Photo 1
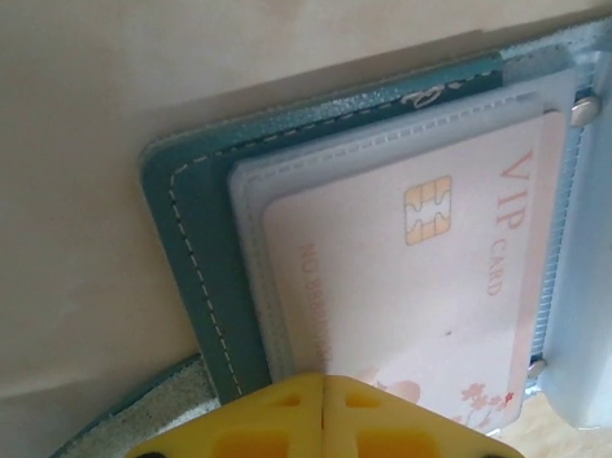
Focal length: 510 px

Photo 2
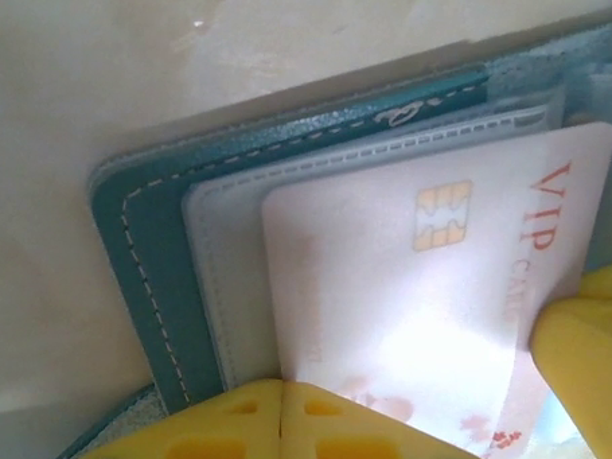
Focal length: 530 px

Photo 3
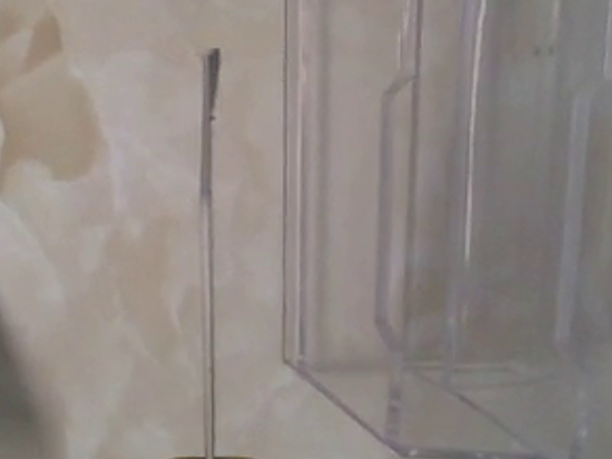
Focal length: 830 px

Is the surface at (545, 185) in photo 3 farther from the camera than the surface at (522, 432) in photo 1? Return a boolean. true
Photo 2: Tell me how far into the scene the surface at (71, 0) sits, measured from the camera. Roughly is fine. 0.05m
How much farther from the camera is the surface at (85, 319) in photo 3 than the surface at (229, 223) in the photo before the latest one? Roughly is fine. 0.14m
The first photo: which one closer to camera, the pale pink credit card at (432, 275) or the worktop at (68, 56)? the worktop
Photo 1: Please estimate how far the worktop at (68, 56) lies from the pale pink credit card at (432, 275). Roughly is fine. 0.07m
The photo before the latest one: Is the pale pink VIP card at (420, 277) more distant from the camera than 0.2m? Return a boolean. false
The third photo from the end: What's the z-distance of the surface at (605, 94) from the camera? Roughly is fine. 0.09m
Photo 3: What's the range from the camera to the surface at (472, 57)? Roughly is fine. 0.21m
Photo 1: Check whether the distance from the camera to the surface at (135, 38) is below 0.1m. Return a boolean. true
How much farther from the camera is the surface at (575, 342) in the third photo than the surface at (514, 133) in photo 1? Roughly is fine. 0.15m
